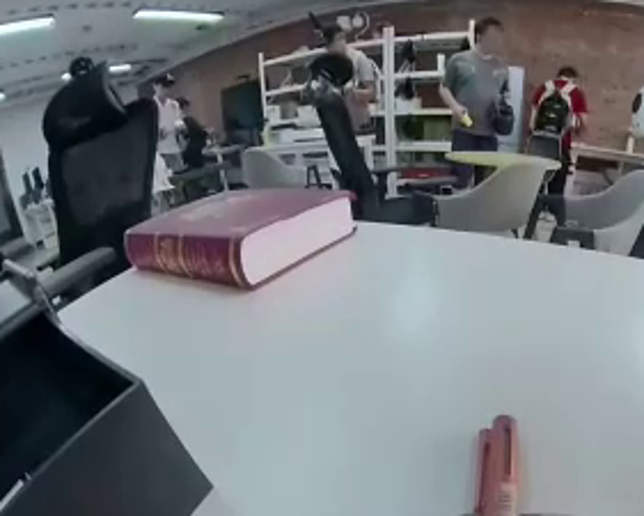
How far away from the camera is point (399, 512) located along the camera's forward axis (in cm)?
9.9

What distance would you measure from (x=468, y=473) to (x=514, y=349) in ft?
0.28

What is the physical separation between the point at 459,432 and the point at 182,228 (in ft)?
1.06

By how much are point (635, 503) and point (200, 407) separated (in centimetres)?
20.6

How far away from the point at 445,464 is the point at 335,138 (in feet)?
5.35

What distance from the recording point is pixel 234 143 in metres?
5.64

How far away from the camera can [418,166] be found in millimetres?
4256

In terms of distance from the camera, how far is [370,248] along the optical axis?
353 mm

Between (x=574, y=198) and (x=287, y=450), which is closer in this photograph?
(x=287, y=450)

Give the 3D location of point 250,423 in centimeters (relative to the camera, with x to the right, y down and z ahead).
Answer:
(-3.8, 7.4, 16.1)

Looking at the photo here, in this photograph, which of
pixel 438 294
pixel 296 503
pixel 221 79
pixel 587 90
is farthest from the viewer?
pixel 221 79

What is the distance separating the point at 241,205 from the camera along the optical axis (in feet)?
1.34

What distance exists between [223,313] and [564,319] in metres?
0.24

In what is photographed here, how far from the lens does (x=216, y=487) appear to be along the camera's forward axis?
5.16 inches

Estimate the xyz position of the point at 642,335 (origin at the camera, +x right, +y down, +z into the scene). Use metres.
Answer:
(0.191, 0.040, 0.145)

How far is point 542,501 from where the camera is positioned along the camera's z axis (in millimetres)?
82

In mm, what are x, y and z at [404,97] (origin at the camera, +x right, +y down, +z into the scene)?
(831, -1923, 4087)

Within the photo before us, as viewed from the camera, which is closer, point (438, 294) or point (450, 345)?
point (450, 345)

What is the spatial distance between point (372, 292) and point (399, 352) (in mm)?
80

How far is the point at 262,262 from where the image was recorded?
12.13 inches

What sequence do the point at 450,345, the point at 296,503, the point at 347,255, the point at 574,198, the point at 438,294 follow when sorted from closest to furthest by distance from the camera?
the point at 296,503 < the point at 450,345 < the point at 438,294 < the point at 347,255 < the point at 574,198

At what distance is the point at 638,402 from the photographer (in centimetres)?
10.3

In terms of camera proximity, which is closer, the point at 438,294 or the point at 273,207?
the point at 438,294
